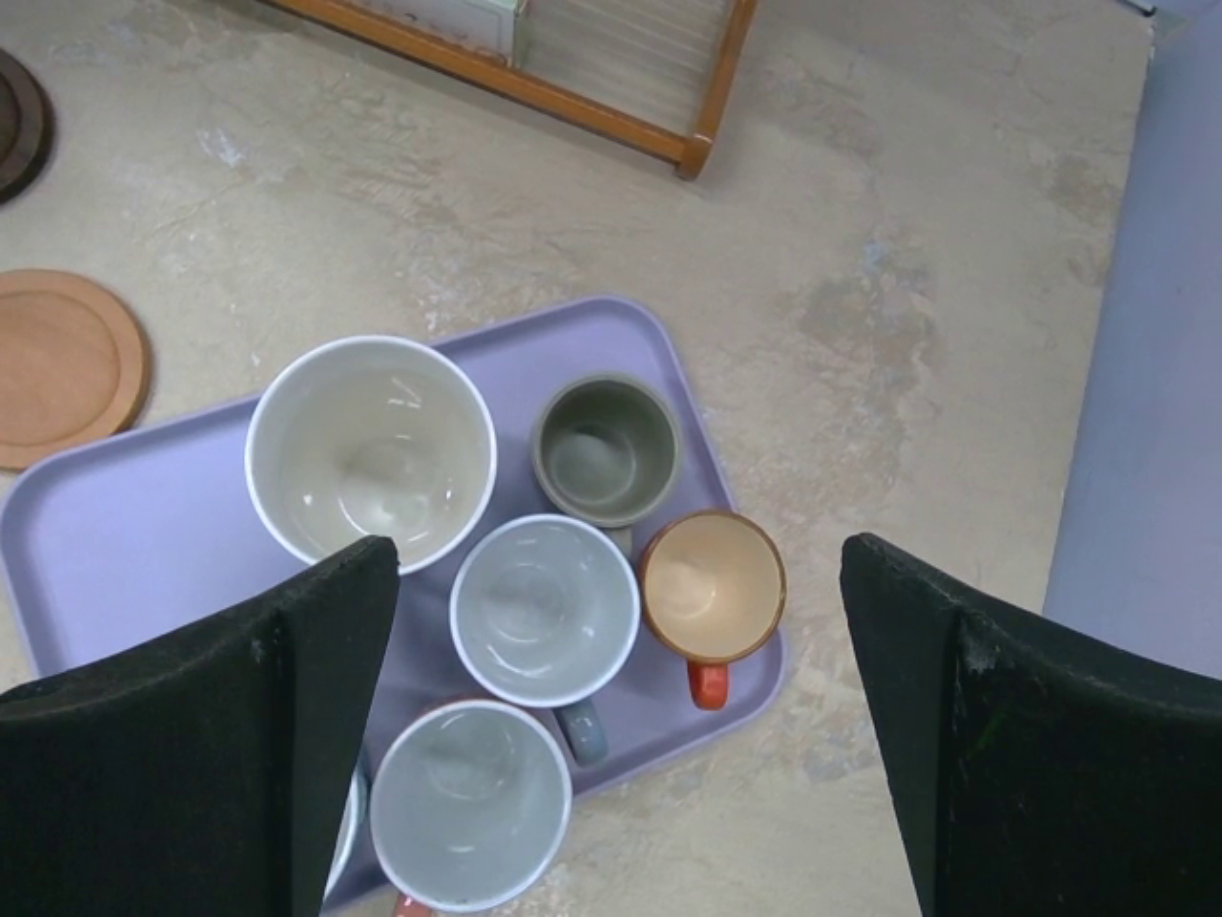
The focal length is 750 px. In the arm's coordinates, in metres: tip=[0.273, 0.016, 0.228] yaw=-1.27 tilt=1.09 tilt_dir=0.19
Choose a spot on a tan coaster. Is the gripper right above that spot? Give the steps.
Tan coaster: at (73, 348)
Spot straight below the gripper: (536, 584)
Error right in the image: about -0.206 m
Error up in the image: about 0.103 m
Image right, in the arm's axes = (cos(yaw), sin(yaw)) = (cos(-1.27), sin(-1.27)) = (0.296, -0.955)
Image up, in the arm's axes = (-sin(yaw), cos(yaw)) = (0.955, 0.296)
Move = error right * image right + error up * image up = -0.206 * (0.296, -0.955) + 0.103 * (0.955, 0.296) = (0.037, 0.227) m
Goal = tip + move = (0.273, 0.016) + (0.037, 0.227) = (0.310, 0.243) m
Length of the move = sqrt(0.037^2 + 0.227^2) = 0.230 m
Lined up (within 0.02 m)? 0.230 >= 0.02, so no
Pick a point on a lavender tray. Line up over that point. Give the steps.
Lavender tray: at (100, 574)
Spot straight below the gripper: (536, 584)
Error right in the image: about -0.186 m
Error up in the image: about 0.003 m
Image right, in the arm's axes = (cos(yaw), sin(yaw)) = (cos(-1.27), sin(-1.27)) = (0.296, -0.955)
Image up, in the arm's axes = (-sin(yaw), cos(yaw)) = (0.955, 0.296)
Move = error right * image right + error up * image up = -0.186 * (0.296, -0.955) + 0.003 * (0.955, 0.296) = (-0.052, 0.179) m
Goal = tip + move = (0.273, 0.016) + (-0.052, 0.179) = (0.221, 0.195) m
Length of the move = sqrt((-0.052)^2 + 0.179^2) = 0.186 m
Lined up before moving (within 0.02 m)? 0.186 >= 0.02, so no
